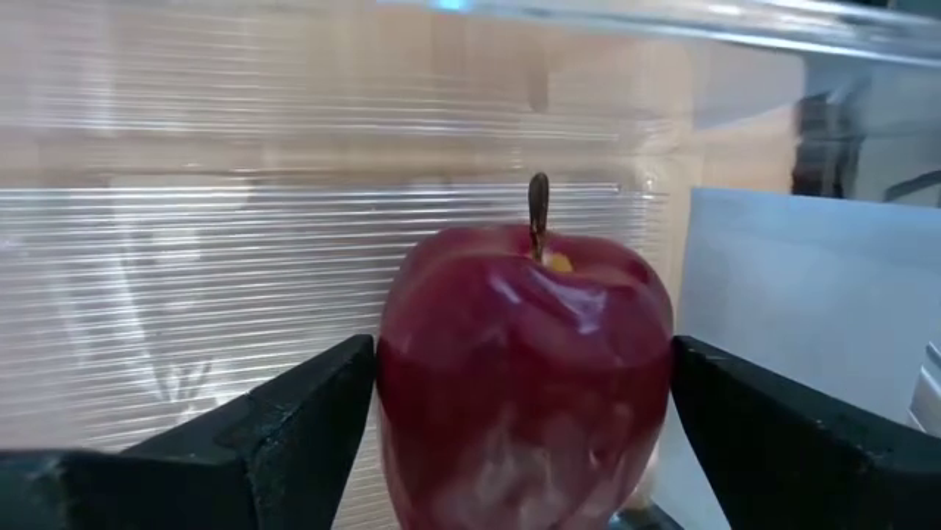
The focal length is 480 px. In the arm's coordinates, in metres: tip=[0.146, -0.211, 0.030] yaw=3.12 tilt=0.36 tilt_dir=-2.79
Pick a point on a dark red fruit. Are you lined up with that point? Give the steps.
Dark red fruit: pixel (524, 390)
Where the gripper would land: (518, 353)
Error right in the picture ≈ -0.009 m
Error up in the picture ≈ 0.002 m
Picture right, in the arm's axes = (cos(yaw), sin(yaw)) = (cos(3.12), sin(3.12)) = (-1.000, 0.022)
Picture up, in the arm's axes = (-sin(yaw), cos(yaw)) = (-0.022, -1.000)
Move = error right × picture right + error up × picture up = -0.009 × (-1.000, 0.022) + 0.002 × (-0.022, -1.000) = (0.009, -0.002) m
Target = tip + move = (0.146, -0.211) + (0.009, -0.002) = (0.155, -0.213) m
Length of the move = √(0.009² + (-0.002)²) = 0.009 m
Lined up (within 0.02 m)? 0.009 < 0.02, so yes
